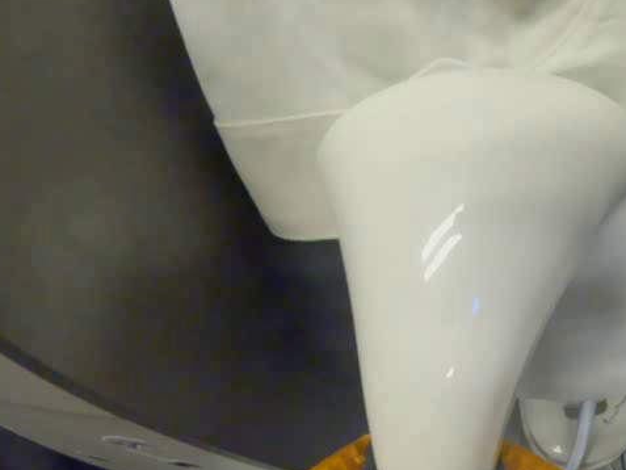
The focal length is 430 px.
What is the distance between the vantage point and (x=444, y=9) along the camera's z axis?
120 mm

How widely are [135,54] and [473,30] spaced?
127 millimetres

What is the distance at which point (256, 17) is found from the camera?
0.133 meters

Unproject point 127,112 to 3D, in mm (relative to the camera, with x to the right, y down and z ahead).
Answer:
(-73, -53, 147)

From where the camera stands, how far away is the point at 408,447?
0.098m

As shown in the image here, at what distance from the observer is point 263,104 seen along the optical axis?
0.499 feet

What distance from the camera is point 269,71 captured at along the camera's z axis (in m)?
0.145

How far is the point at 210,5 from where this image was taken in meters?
0.132

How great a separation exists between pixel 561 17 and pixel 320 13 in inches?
3.15

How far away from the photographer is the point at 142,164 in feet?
0.497

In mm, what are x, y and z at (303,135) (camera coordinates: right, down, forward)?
(-5, -41, 154)

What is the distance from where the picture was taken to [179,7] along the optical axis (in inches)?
5.30

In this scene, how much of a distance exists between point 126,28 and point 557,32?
16.0 centimetres

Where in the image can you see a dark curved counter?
[37, 177]
